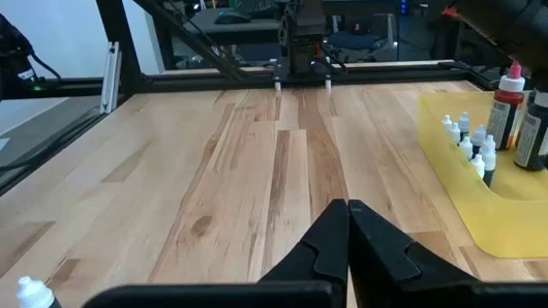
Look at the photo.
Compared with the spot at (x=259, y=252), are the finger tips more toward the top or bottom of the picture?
The finger tips are closer to the top edge than the spot at (x=259, y=252).
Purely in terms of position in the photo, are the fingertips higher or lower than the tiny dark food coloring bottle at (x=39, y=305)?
The fingertips are higher in the photo.
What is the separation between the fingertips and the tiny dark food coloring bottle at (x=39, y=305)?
About 248 millimetres straight-line.
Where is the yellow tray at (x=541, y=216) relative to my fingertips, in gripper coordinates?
The fingertips will meet the yellow tray at (x=541, y=216) after a gripper-frame move of 167 millimetres right, 83 millimetres down and 136 millimetres forward.
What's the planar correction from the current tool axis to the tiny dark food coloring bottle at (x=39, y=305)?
The gripper should go 200 millimetres left and 121 millimetres down.
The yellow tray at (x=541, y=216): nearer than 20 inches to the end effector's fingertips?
yep
